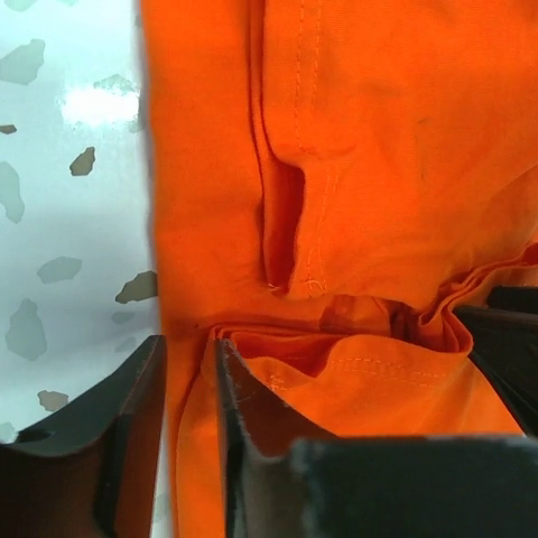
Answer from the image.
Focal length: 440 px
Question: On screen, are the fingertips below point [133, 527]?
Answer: no

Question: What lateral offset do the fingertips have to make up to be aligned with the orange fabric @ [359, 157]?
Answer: right: 6.4cm

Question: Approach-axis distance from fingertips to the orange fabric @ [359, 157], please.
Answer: 6.1cm

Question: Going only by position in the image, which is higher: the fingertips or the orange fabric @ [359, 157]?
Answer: the orange fabric @ [359, 157]

